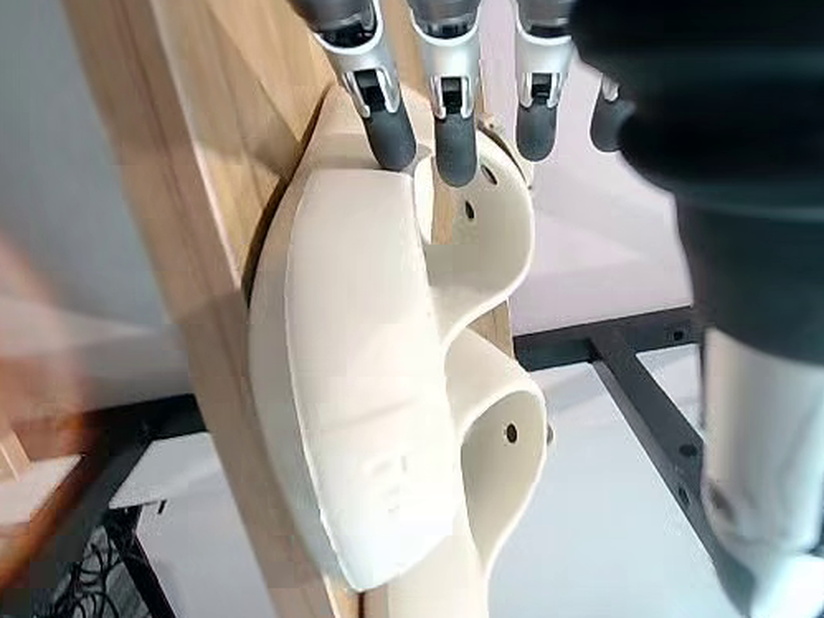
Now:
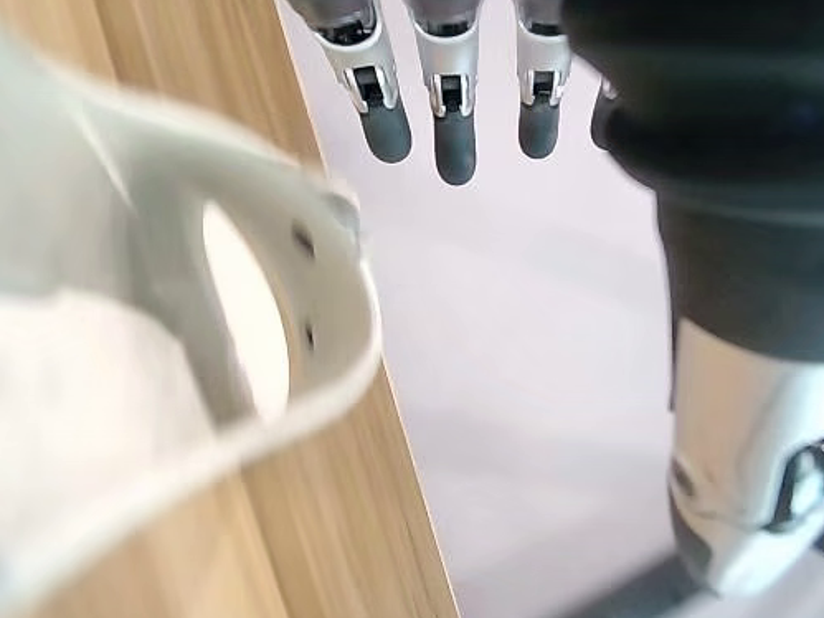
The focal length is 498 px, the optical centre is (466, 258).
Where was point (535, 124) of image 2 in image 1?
on the gripper
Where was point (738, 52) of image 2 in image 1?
on the gripper
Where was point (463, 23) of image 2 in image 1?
on the gripper
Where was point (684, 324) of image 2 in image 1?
on the gripper
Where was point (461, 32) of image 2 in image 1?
on the gripper
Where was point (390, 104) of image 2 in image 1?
on the gripper
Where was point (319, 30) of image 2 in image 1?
on the gripper
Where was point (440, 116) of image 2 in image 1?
on the gripper
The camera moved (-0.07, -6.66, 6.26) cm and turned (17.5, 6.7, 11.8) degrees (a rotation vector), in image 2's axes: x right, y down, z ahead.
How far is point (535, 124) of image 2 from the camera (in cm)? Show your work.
Same point in image 1: it moves with the camera, so can't triangulate
Depth: about 15.0 cm
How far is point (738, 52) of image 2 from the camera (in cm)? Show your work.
Same point in image 1: it moves with the camera, so can't triangulate
Depth: about 4.4 cm
